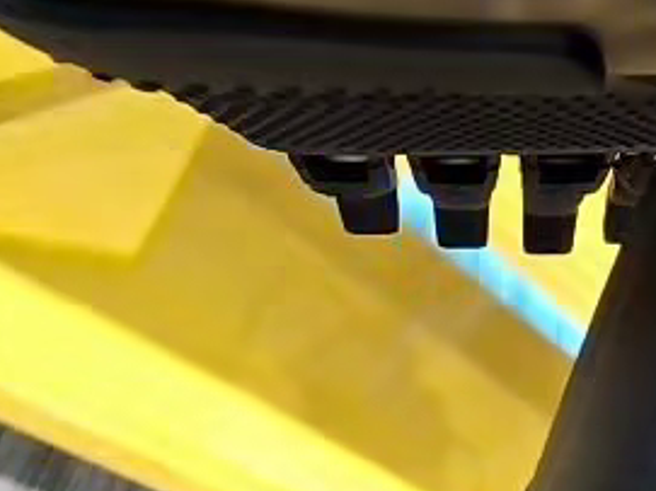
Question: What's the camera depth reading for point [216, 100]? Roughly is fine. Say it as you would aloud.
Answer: eighty-two millimetres

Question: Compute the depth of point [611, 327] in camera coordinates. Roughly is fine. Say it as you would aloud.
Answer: sixty-three millimetres

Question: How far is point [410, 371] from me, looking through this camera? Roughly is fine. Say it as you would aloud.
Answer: seven hundred forty-four millimetres

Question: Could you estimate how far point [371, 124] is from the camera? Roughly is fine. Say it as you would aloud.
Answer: eighty-four millimetres

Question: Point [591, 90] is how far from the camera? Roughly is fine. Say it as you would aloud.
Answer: fifty-nine millimetres

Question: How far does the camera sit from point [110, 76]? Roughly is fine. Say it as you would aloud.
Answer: seventy-three millimetres

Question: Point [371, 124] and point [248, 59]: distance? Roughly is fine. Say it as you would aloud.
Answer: twenty-one millimetres

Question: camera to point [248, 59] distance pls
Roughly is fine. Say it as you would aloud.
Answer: sixty-six millimetres

